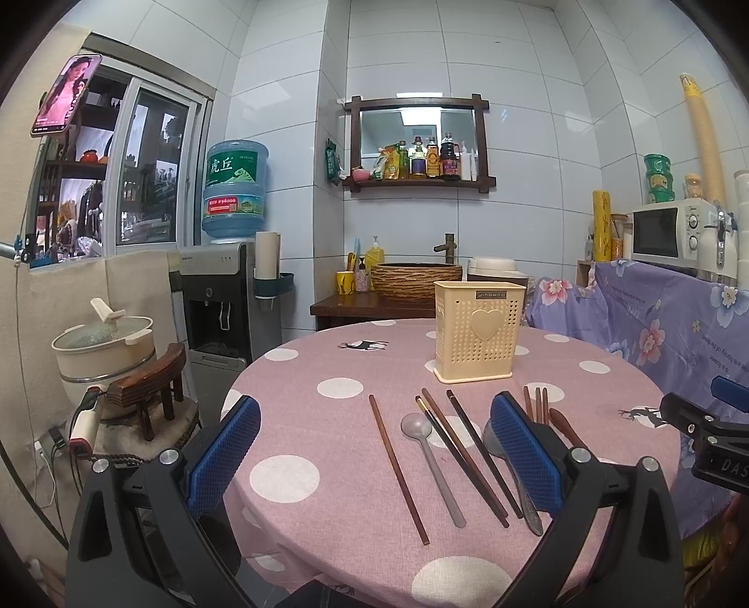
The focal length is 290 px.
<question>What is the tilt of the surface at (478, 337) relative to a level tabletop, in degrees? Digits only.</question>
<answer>85</answer>
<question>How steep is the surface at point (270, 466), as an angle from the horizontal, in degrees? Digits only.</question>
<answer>0</answer>
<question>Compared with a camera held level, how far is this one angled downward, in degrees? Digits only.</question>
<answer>11</answer>
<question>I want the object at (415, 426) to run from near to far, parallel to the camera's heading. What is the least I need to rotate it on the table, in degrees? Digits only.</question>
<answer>14</answer>
